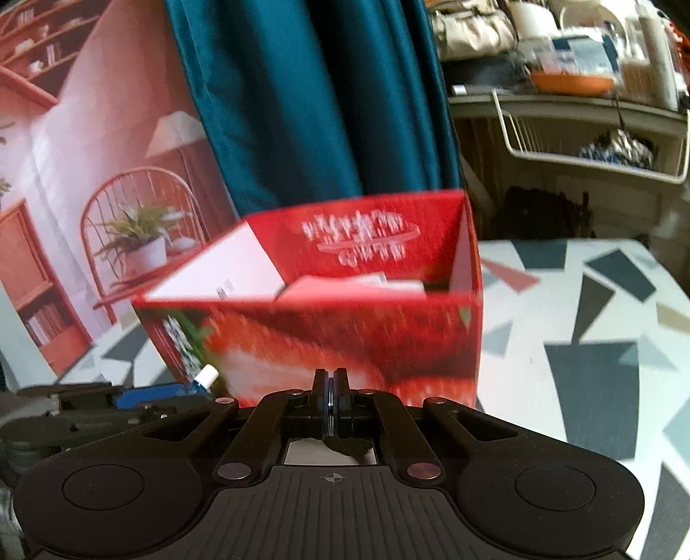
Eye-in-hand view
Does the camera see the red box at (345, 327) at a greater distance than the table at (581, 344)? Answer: Nope
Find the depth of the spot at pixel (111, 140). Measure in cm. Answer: Roughly 72.7 centimetres
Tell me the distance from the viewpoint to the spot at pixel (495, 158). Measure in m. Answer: Roughly 0.822 metres
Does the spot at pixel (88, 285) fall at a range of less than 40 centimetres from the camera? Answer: Nope
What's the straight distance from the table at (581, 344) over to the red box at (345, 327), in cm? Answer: Roughly 25.4 centimetres
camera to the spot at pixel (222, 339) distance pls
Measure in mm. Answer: Roughly 241 millimetres
